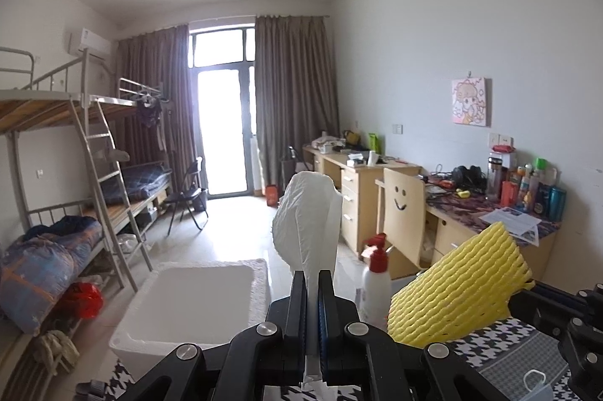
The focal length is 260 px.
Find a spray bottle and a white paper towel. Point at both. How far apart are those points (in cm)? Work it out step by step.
Spray bottle: at (375, 299), depth ≈ 33.7 cm
White paper towel: at (305, 228), depth ≈ 12.9 cm
Offset across the image ≈ 14.5 cm
Depth offset = 33.7 - 12.9 = 20.8 cm
Straight-line distance = √(offset across the image² + depth offset²) = √(14.5² + 20.8²) = 25.4 cm
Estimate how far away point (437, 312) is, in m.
0.147
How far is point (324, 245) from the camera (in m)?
0.124
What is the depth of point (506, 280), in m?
0.123
